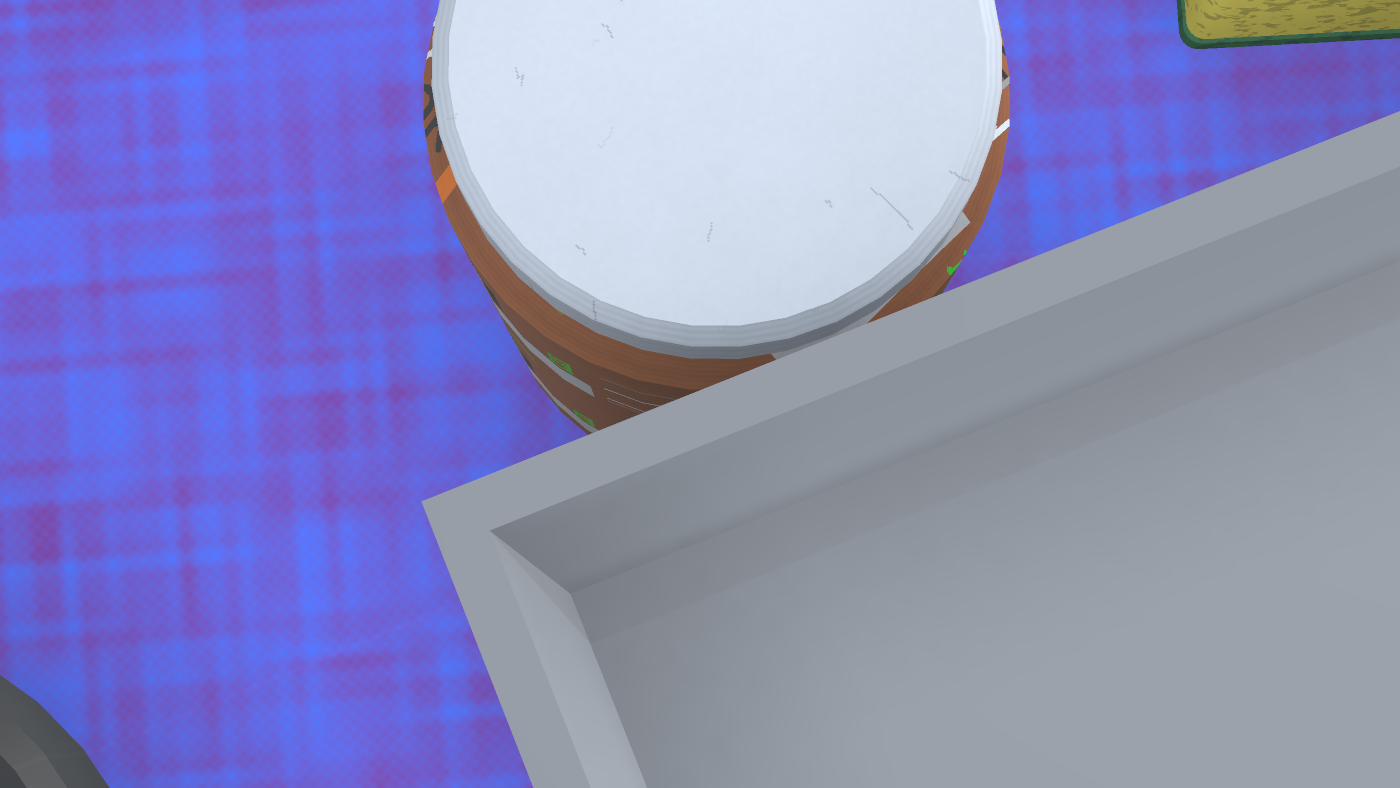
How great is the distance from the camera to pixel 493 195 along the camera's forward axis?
1.006 feet

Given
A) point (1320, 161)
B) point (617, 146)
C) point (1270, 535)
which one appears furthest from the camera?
point (1270, 535)

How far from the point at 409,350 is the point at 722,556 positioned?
2.35 inches

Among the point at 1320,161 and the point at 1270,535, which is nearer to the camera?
the point at 1320,161

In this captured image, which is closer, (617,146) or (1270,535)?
(617,146)

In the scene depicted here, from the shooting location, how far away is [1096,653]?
17.61 inches

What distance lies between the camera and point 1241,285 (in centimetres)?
36.4

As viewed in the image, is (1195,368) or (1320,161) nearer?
(1320,161)

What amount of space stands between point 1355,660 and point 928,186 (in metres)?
0.173

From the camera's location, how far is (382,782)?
1.471ft

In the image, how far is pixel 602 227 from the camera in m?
0.306

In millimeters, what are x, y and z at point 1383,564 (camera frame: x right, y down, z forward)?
(107, 27, 449)

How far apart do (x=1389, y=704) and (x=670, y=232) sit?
0.623 ft

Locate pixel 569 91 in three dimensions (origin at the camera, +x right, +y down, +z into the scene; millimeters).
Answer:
(-14, -32, 308)

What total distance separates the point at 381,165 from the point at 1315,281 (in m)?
0.148

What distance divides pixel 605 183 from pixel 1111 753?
176mm

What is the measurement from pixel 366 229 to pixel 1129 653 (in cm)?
13.8

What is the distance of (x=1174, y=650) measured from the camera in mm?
447

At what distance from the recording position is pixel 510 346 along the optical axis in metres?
0.456

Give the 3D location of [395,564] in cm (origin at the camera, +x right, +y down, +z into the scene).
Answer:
(-4.8, 2.7, 45.2)

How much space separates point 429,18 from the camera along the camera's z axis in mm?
461

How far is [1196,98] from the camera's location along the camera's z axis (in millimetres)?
460

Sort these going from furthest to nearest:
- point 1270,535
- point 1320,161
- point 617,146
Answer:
point 1270,535
point 617,146
point 1320,161
